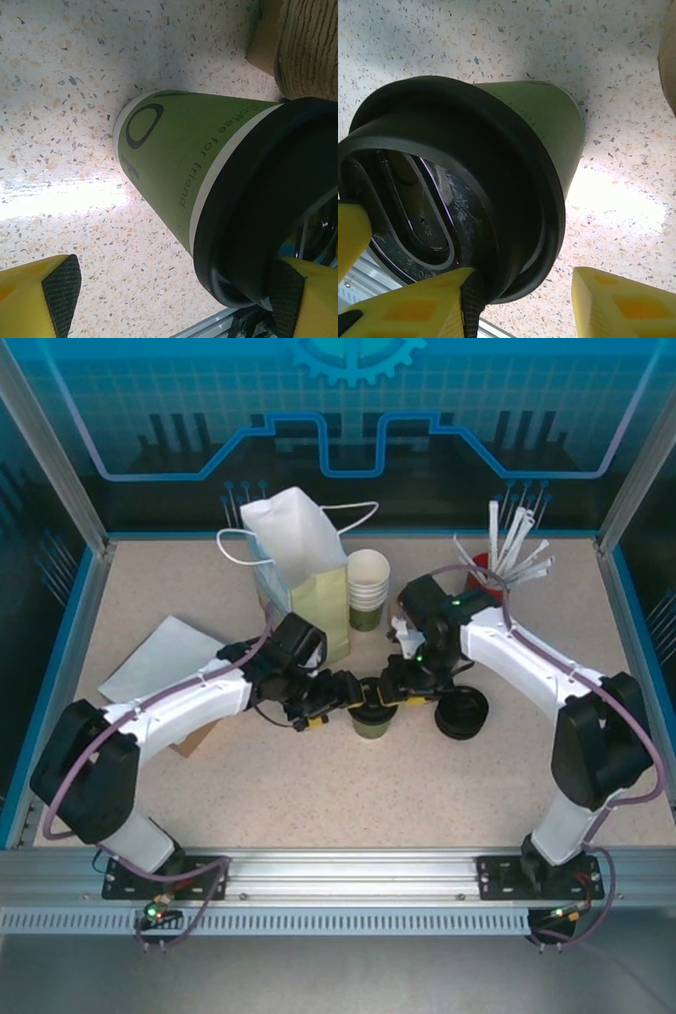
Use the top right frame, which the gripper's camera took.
**Question:** fingertips to the black lid located at column 433, row 207 under 1.8 centimetres?
**Answer:** no

